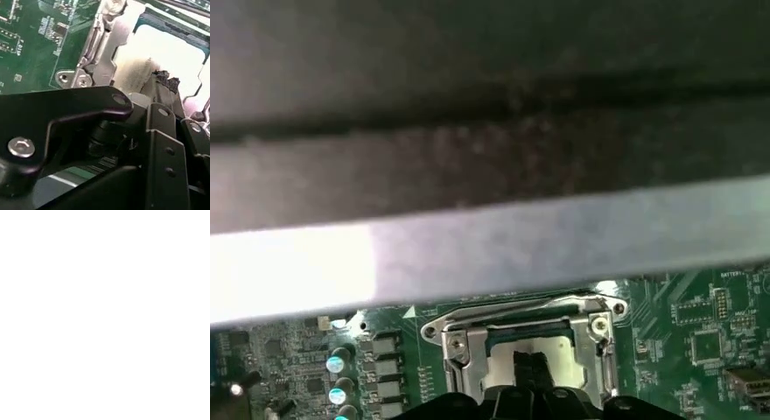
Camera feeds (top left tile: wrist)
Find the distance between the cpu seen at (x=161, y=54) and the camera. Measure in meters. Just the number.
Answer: 0.151
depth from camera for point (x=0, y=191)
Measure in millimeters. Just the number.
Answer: 72
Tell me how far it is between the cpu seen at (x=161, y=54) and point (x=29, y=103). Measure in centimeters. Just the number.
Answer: 8.4
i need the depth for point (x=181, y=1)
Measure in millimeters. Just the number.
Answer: 144
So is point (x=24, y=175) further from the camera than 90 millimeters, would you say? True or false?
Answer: false
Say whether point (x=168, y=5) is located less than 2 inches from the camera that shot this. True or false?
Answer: false
